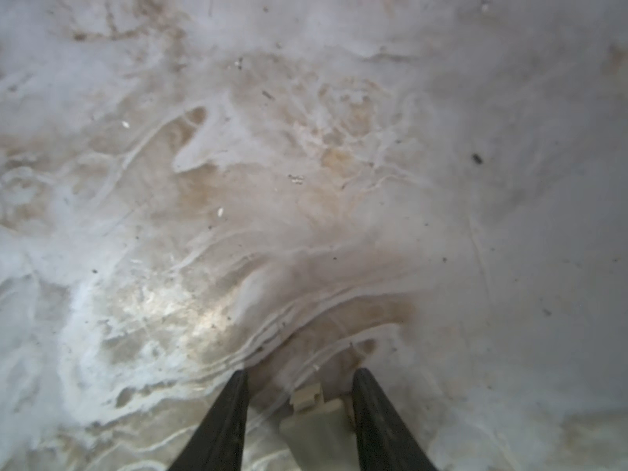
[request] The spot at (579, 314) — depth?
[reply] About 10 cm.
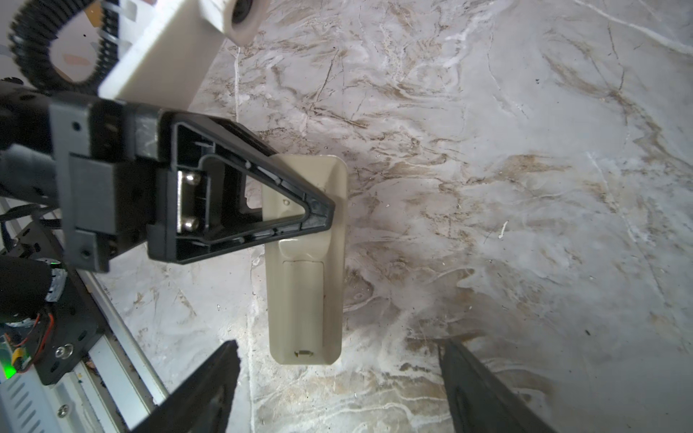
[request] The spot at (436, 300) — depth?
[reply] About 22 cm.
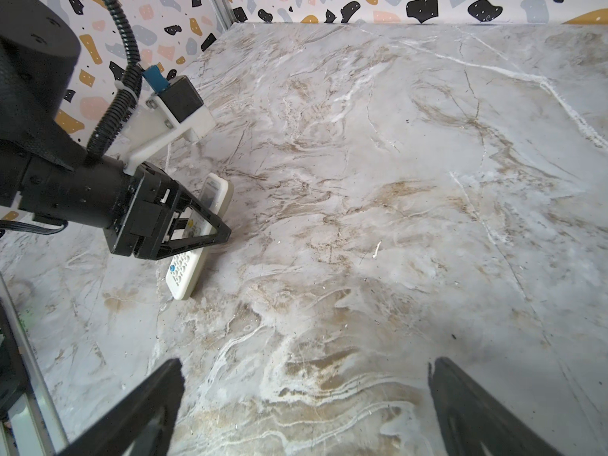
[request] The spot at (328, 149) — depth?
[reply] About 35 cm.
